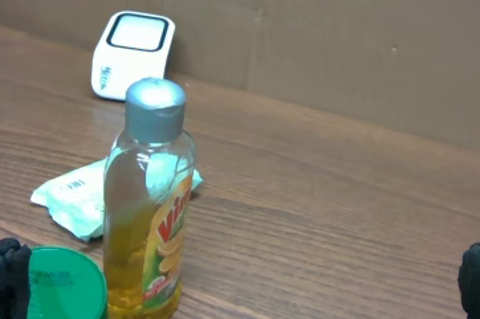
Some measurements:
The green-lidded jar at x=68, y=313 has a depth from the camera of 189 mm.
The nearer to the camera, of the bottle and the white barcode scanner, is the bottle.
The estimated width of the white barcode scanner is 90 mm.
